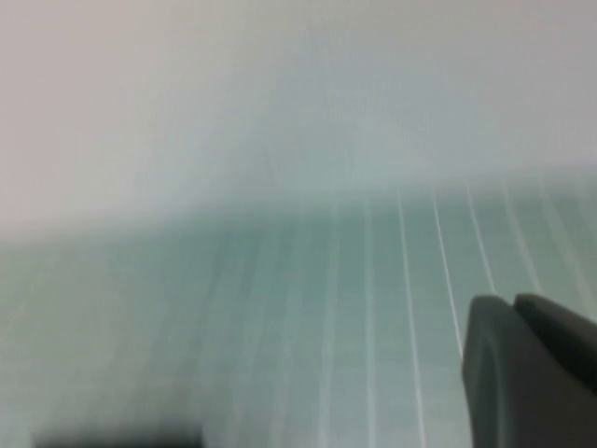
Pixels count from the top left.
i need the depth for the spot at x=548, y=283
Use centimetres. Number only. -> 56.3
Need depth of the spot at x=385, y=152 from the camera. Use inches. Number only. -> 26.4
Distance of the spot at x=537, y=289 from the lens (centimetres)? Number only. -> 55.8
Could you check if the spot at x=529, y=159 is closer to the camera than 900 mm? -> Yes
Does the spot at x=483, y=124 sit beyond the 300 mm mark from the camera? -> Yes
